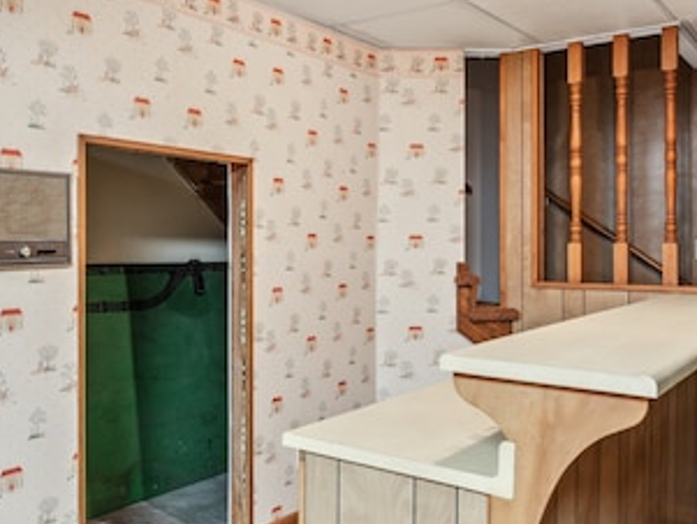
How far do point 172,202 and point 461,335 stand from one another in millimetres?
1731

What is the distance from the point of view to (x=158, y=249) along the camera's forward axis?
4.04 metres

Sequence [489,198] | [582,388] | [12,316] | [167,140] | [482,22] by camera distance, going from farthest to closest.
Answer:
1. [489,198]
2. [482,22]
3. [167,140]
4. [12,316]
5. [582,388]

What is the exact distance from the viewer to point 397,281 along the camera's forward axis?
412 cm

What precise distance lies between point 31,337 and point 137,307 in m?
1.55

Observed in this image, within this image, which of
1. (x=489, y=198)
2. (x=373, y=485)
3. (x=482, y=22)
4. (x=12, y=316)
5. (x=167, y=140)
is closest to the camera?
(x=373, y=485)

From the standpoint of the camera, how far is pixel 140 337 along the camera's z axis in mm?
3845

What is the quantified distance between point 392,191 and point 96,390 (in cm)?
186

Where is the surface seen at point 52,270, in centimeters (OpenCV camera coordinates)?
(-97, 3, 235)

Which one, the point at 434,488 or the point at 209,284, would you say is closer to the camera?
the point at 434,488

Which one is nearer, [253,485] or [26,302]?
[26,302]

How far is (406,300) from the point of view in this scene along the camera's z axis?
4121 millimetres

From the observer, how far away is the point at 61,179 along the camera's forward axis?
2363 millimetres

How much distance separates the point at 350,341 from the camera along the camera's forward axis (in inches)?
155

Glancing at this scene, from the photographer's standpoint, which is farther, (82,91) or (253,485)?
(253,485)

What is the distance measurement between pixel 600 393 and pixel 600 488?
0.74 meters

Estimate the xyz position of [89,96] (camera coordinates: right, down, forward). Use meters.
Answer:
(-0.88, -0.57, 2.46)

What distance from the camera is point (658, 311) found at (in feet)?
9.14

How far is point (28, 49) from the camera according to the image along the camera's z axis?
225cm

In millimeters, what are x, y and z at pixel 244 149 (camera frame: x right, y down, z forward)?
(-453, -481, 3194)

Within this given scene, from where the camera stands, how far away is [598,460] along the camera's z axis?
2064mm

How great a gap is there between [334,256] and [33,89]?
1849mm

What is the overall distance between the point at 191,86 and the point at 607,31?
217 centimetres
